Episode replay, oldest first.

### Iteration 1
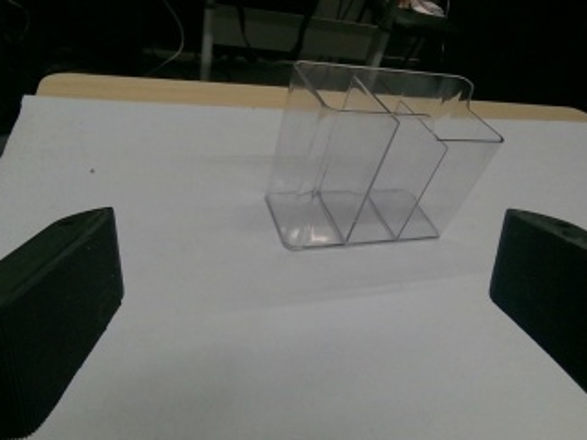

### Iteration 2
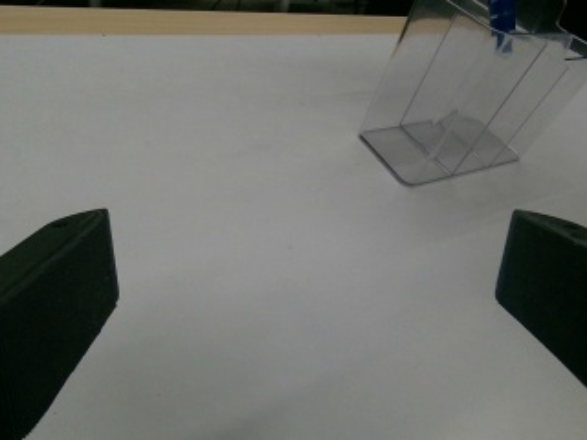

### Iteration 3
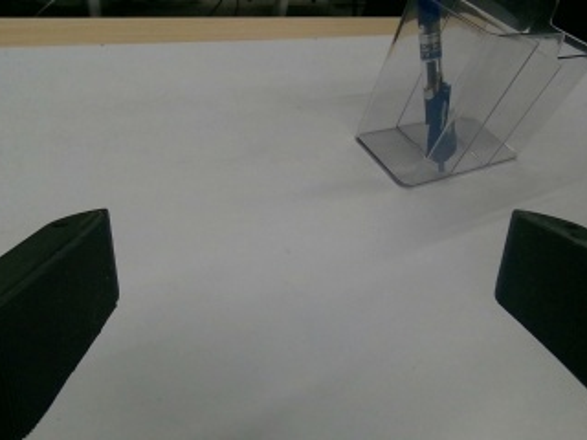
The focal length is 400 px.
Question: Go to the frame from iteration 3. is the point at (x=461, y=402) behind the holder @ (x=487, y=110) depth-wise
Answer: no

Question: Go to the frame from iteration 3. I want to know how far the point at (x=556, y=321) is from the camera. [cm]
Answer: 8.1 cm

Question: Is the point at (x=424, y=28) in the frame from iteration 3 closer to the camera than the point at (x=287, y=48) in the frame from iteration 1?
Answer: yes

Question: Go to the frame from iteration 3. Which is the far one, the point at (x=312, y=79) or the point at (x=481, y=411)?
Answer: the point at (x=312, y=79)

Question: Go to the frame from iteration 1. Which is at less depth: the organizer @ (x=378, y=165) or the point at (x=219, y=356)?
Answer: the point at (x=219, y=356)

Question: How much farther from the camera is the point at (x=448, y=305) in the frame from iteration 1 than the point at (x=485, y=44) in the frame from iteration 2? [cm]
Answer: 5.8 cm

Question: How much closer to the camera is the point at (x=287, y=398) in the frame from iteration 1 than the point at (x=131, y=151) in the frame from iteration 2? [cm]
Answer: 3.5 cm

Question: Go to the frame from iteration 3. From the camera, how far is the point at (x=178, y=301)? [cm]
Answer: 17.4 cm

